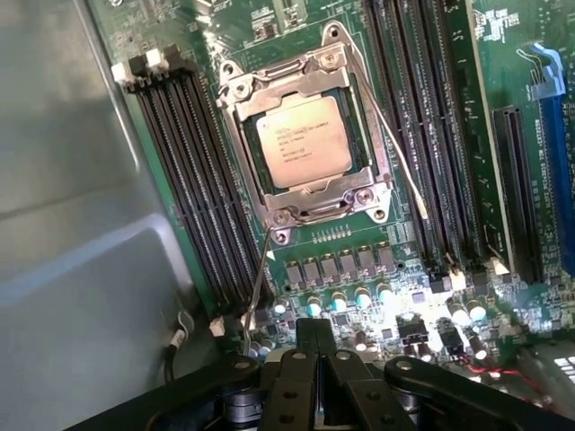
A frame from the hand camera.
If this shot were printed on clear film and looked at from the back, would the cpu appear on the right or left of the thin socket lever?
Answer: right
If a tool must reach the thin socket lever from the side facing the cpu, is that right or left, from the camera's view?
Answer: left
